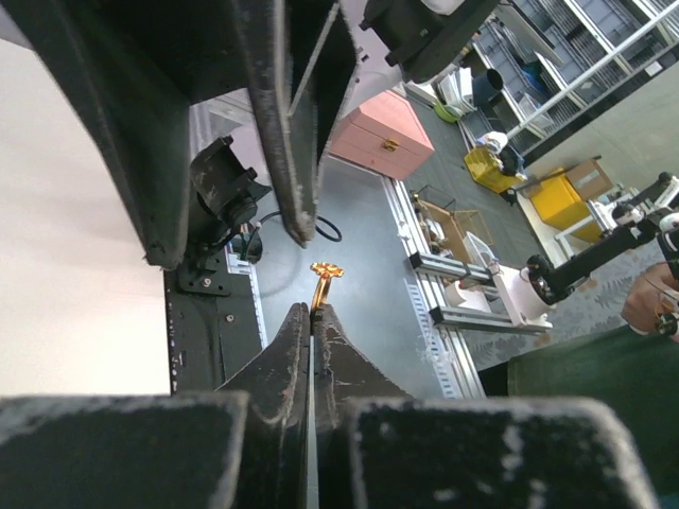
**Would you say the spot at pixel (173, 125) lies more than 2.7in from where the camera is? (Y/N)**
Y

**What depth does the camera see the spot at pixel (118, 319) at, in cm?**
47.9cm

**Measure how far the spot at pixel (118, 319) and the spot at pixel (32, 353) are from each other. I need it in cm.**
8.8cm

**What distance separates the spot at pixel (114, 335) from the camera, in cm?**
46.8cm

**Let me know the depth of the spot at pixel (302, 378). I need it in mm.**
87mm

